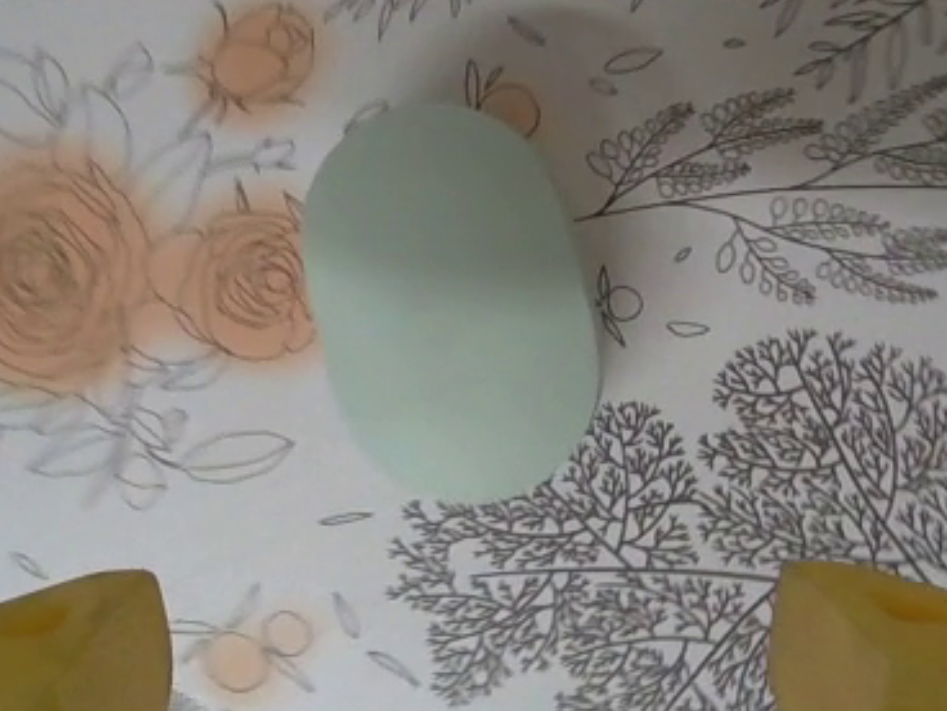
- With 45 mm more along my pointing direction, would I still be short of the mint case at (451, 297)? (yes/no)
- yes
